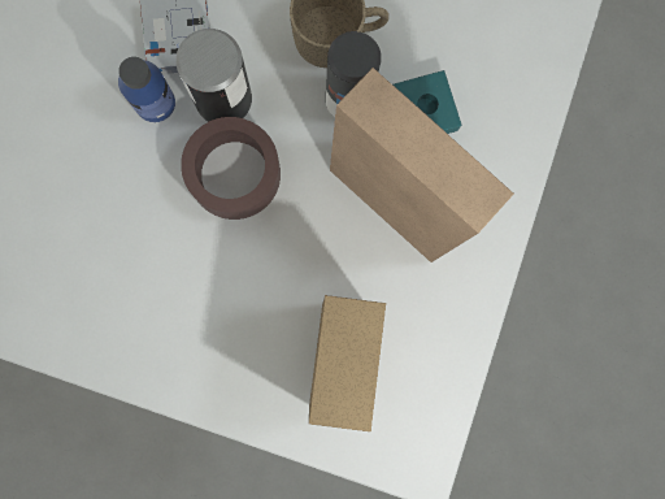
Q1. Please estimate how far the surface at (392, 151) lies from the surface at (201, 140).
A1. Roughly 10.5 in.

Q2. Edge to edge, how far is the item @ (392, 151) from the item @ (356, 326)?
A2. Roughly 3.4 in.

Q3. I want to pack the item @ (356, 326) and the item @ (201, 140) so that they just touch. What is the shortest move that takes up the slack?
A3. Roughly 5.0 in.

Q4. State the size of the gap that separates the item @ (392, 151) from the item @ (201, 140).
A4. Roughly 2.2 in.

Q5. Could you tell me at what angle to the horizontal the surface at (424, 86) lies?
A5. Roughly 1 degree.

